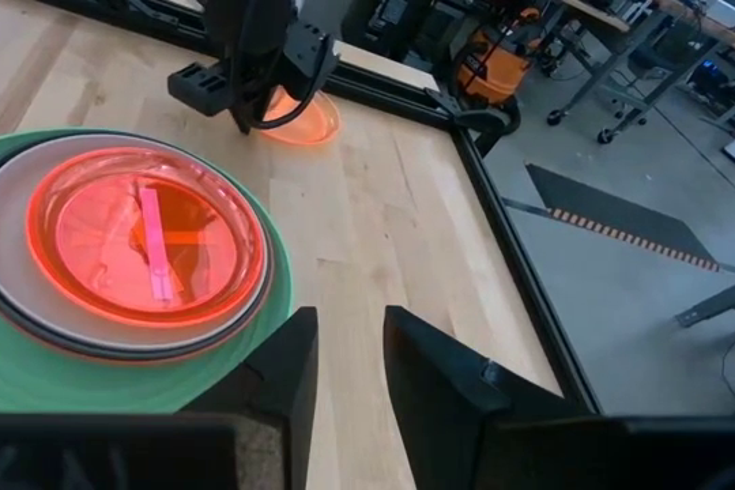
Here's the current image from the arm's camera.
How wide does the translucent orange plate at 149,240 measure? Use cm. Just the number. 15
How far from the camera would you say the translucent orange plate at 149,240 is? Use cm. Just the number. 31
